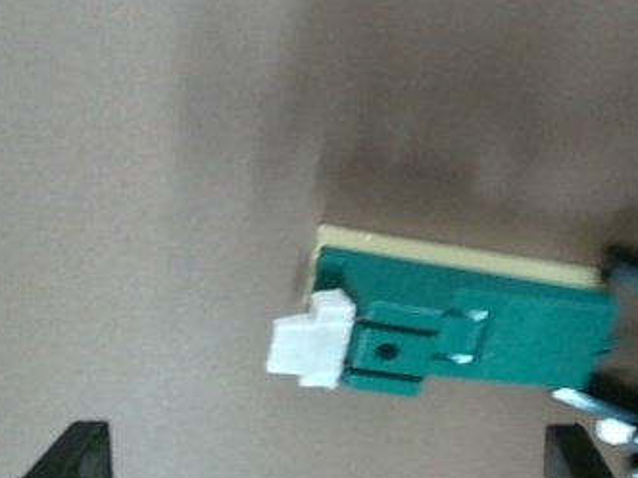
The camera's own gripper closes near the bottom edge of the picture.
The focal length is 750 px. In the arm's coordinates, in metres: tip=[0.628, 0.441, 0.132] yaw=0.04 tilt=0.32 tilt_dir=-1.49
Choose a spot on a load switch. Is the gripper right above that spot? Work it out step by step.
Load switch: pixel (473, 334)
Spot straight below the gripper: (325, 190)
Gap right in the image ≈ 0.055 m
Gap up in the image ≈ -0.049 m
Image right, in the arm's axes = (cos(yaw), sin(yaw)) = (cos(0.04), sin(0.04)) = (0.999, 0.040)
Image up, in the arm's axes = (-sin(yaw), cos(yaw)) = (-0.040, 0.999)
Move = gap right × image right + gap up × image up = 0.055 × (0.999, 0.040) + (-0.049) × (-0.040, 0.999) = (0.057, -0.047) m
New position = tip + move = (0.628, 0.441) + (0.057, -0.047) = (0.685, 0.394) m
Distance to move = √(0.057² + (-0.047)²) = 0.074 m
Lined up (within 0.02 m)? 0.074 ≥ 0.02, so no
